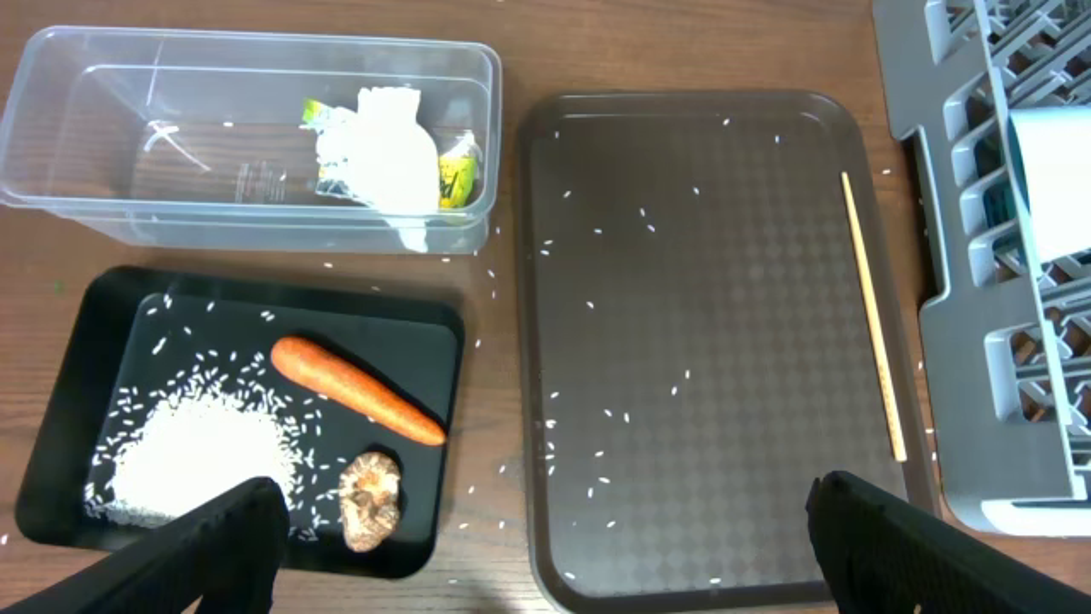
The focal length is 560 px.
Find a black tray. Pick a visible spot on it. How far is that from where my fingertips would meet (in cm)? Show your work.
Where the fingertips would meet: pixel (544, 503), depth ≈ 9.5 cm
Black tray: pixel (699, 173), depth ≈ 47.2 cm
Ahead = object depth − fingertip depth = 47.2 − 9.5 = 37.7 cm
Right of the fingertips ≈ 12.9 cm
Down from the fingertips ≈ -14.8 cm
Total distance = √(ahead² + right² + down²) = √(37.7² + 12.9² + (-14.8)²) = 42.5 cm
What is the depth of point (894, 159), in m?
0.48
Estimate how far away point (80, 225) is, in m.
0.44
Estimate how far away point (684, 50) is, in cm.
50.5
